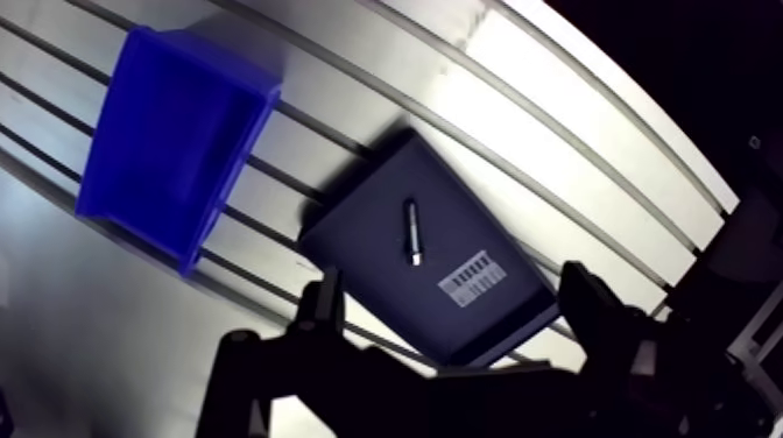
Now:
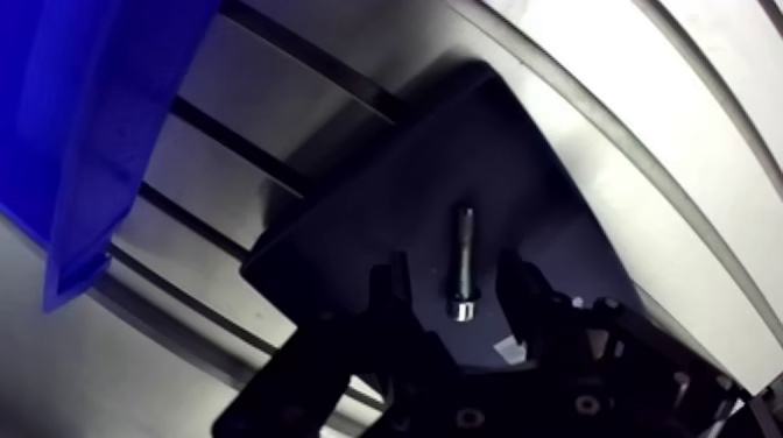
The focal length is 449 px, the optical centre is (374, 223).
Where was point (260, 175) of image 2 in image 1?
[299, 196]
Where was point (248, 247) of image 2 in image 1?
[293, 237]
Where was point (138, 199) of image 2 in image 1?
[221, 215]
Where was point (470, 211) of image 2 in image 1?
[412, 205]
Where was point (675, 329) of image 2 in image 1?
[557, 269]
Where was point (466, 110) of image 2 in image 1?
[405, 154]
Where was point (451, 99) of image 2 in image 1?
[397, 151]
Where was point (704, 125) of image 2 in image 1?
[543, 144]
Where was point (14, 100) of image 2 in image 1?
[129, 156]
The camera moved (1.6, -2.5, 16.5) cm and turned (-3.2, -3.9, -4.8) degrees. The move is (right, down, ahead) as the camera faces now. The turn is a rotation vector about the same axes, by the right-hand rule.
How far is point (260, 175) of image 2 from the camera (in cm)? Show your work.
Match in image 1: (299, 196)
Lens distortion: small
With the camera's turn undone = (299, 196) rotated by (3.2, 3.9, 4.8) degrees = (333, 166)
Shift in x = 333 - 260 = 73 px
Pixels from centre = 333 - 374 = -41 px
Depth = (focal length * move right - pixels from centre * move ahead) / shift = (449 * 1.6 - (-41) * 16.5) / 73 = (718.4 - (-676.5)) / 73 = 1394.9 / 73 = 19.1 cm
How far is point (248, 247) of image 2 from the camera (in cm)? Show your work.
Match in image 1: (293, 237)
Lens distortion: small
With the camera's turn undone = (293, 237) rotated by (3.2, 3.9, 4.8) degrees = (324, 206)
Shift in x = 324 - 248 = 76 px
Pixels from centre = 324 - 374 = -50 px
Depth = (focal length * move right - pixels from centre * move ahead) / shift = (449 * 1.6 - (-50) * 16.5) / 76 = (718.4 - (-825)) / 76 = 1543.4 / 76 = 20.3 cm
